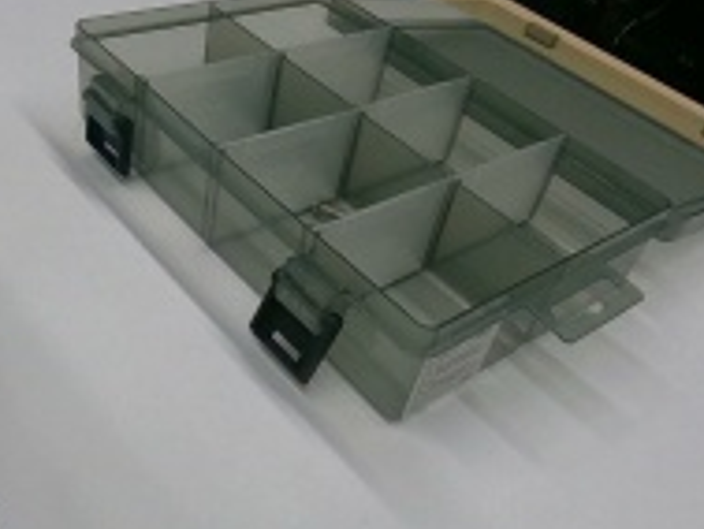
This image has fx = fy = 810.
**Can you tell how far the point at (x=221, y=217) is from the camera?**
27.2 cm from the camera.

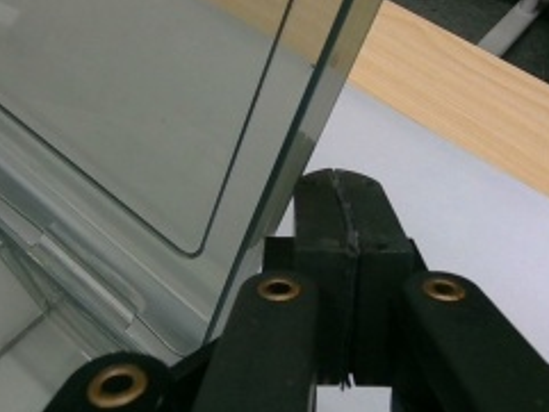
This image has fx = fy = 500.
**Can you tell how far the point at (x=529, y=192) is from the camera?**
18.6 cm from the camera.

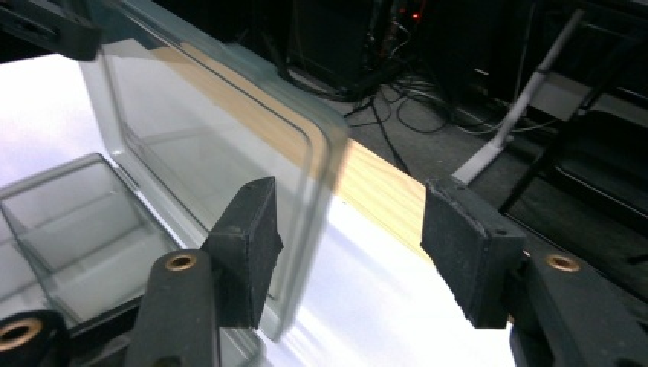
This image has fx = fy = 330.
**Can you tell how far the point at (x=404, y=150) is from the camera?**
142.3 cm from the camera.

